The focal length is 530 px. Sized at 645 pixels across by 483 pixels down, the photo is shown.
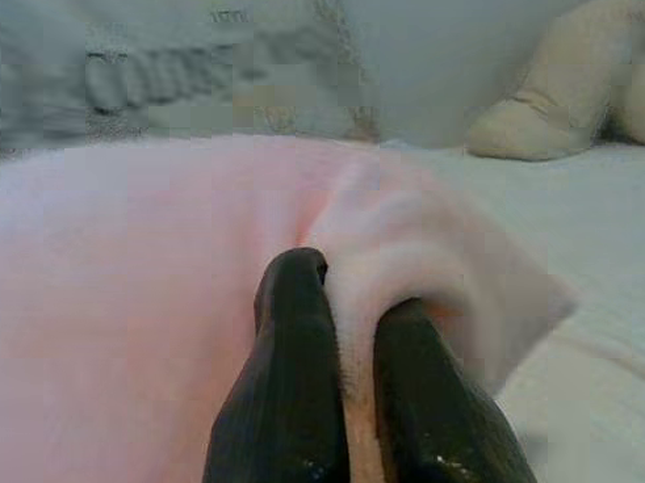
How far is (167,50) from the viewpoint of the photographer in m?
0.66

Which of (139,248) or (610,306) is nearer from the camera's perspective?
(139,248)

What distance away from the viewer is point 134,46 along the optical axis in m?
0.60

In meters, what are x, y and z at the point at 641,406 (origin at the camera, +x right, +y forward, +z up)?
(0.251, 0.436, -0.130)

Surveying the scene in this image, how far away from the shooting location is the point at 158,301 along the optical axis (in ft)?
0.33

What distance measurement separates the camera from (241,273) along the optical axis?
10.8cm

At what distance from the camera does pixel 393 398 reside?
63mm

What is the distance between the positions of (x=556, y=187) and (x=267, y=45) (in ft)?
1.80

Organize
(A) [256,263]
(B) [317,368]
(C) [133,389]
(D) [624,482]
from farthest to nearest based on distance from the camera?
(D) [624,482]
(A) [256,263]
(C) [133,389]
(B) [317,368]

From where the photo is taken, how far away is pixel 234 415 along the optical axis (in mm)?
61

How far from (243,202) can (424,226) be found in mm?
42

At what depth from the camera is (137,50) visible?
604 mm

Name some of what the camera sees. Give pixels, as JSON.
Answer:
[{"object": "cream plush toy", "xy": [585, 68]}]

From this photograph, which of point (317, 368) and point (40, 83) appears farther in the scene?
point (40, 83)

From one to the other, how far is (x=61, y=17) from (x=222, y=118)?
10.94 inches

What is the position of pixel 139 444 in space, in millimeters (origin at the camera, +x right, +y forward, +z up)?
(-27, 79, -31)

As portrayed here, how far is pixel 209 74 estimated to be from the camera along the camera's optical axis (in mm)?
745

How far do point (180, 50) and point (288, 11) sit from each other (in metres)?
0.41
